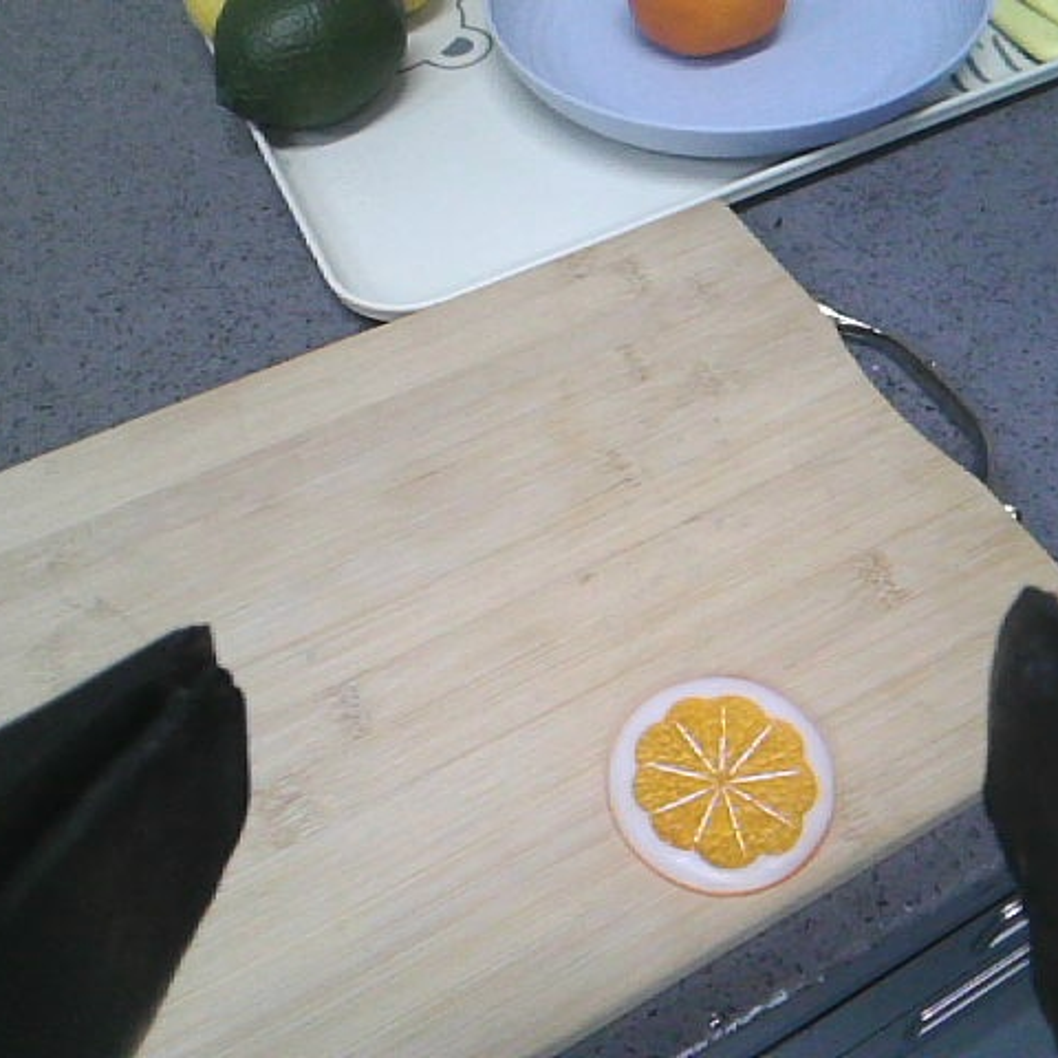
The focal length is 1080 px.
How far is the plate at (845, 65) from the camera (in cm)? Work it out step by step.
Actual size ≈ 17.2 cm
Opposite edges: (523, 79), (940, 79)
Apparent size = 940 - 523 = 417 px
Depth = focal length × actual size / apparent size = 1080 × 17.2 / 417 = 44.5 cm
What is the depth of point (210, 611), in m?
0.321
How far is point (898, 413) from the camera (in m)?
0.354
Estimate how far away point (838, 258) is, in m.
0.422
